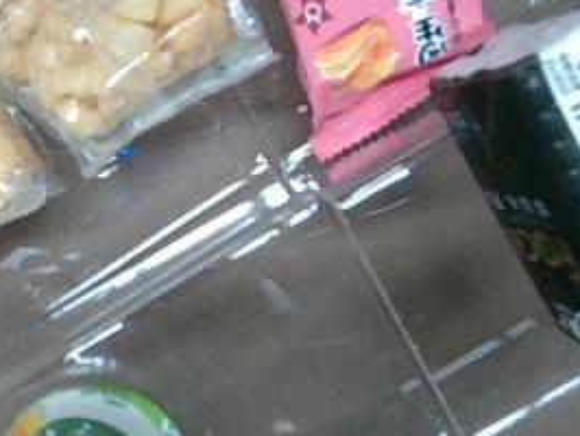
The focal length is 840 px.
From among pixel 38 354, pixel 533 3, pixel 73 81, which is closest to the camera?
pixel 73 81

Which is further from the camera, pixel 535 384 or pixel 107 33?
pixel 535 384

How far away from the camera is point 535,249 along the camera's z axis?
20.0 cm

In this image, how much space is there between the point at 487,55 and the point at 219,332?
14.6 centimetres

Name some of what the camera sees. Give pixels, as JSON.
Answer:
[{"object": "clear acrylic stand", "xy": [373, 397]}]

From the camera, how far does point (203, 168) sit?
0.972 ft

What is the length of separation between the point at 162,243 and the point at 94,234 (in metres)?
0.02

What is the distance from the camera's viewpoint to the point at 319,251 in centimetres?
30.4

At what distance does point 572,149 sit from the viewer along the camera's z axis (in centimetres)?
16.9

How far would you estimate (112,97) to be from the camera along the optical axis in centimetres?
23.8

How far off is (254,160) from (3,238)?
0.09 meters

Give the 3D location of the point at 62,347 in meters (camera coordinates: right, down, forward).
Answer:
(-0.082, 0.046, 0.293)

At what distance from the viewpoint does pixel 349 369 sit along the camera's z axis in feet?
1.01

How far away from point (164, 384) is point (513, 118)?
171mm

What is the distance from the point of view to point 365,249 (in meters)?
0.31

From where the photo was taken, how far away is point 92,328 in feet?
0.96

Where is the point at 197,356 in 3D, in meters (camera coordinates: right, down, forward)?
(-0.034, 0.050, 0.301)

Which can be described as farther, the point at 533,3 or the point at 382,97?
the point at 533,3
